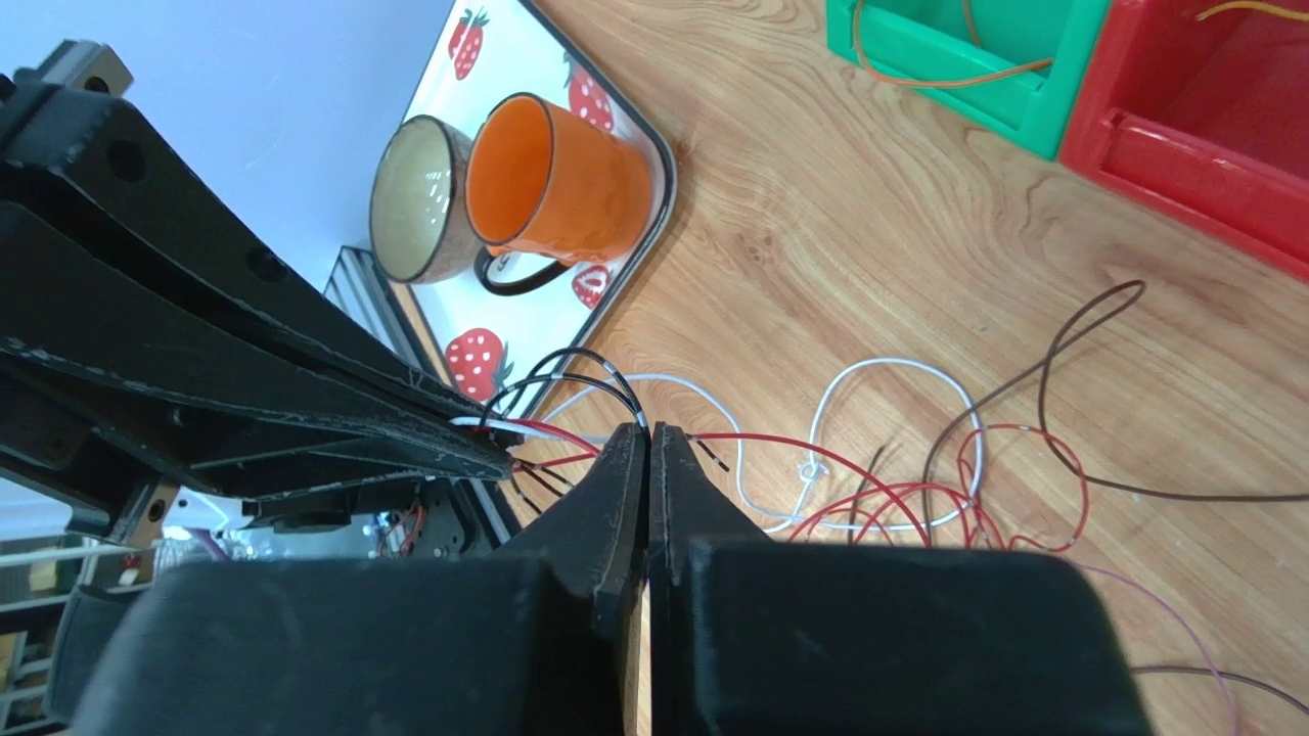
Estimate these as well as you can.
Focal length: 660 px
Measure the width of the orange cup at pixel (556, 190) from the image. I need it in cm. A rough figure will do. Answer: ~12 centimeters
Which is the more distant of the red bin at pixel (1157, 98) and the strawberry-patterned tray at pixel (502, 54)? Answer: the strawberry-patterned tray
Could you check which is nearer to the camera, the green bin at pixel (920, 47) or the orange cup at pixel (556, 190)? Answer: the green bin
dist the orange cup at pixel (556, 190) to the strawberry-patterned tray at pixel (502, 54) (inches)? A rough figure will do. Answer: ~10 inches
